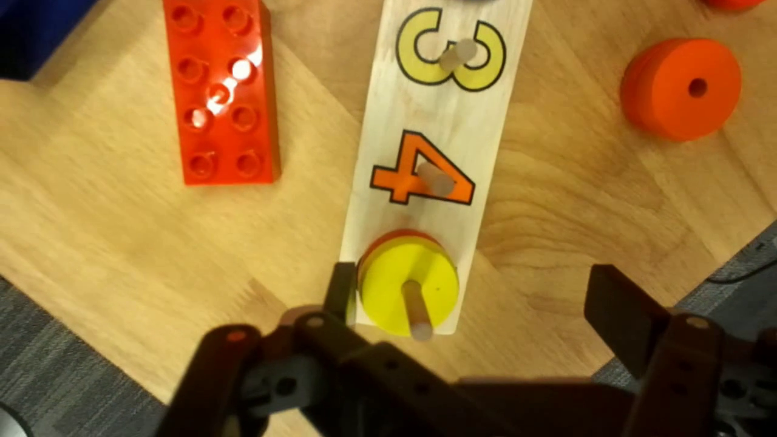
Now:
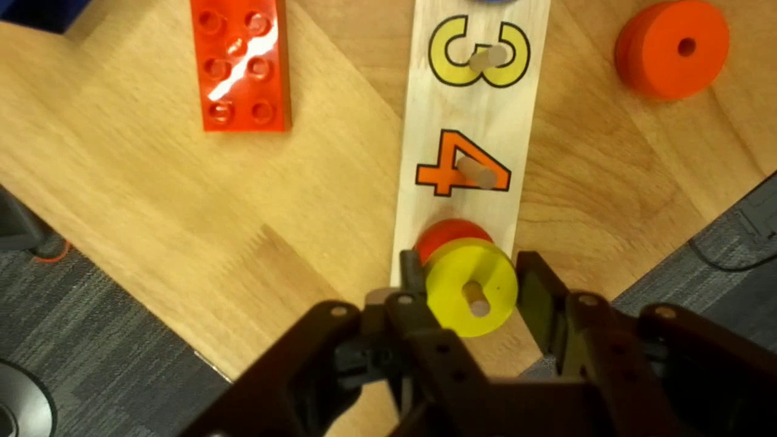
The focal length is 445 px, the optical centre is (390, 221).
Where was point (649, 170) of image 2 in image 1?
[658, 212]
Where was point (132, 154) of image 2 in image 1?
[107, 207]
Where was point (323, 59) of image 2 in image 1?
[313, 103]
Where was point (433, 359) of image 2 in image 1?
on the gripper
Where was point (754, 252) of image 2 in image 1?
[743, 264]
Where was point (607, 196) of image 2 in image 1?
[616, 240]
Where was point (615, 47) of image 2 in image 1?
[621, 85]
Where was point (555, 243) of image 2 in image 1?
[563, 289]
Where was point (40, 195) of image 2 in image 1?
[5, 254]
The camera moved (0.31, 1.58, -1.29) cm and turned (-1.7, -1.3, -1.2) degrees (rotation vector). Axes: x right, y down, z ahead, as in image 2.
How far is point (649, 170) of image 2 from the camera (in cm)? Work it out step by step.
Match in image 1: (658, 212)
Lens distortion: small
Without the rotation = (658, 212) rotated by (1.7, 1.3, 1.2) degrees = (672, 204)
Parallax in y = 204 - 170 = 34 px
Pixels from centre = 204 - 221 = -17 px
Depth = (focal length * move down - pixels from centre * move ahead) / parallax = (445 * 1.58 - (-17) * (-1.29)) / 34 = (703.1 - 21.93) / 34 = 681.17 / 34 = 20.0 cm
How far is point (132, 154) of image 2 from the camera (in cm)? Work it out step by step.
Match in image 1: (107, 207)
Lens distortion: small
Without the rotation = (107, 207) rotated by (1.7, 1.3, 1.2) degrees = (121, 188)
Parallax in y = 188 - 154 = 34 px
Pixels from centre = 188 - 221 = -33 px
Depth = (focal length * move down - pixels from centre * move ahead) / parallax = (445 * 1.58 - (-33) * (-1.29)) / 34 = (703.1 - 42.57) / 34 = 660.53 / 34 = 19.4 cm
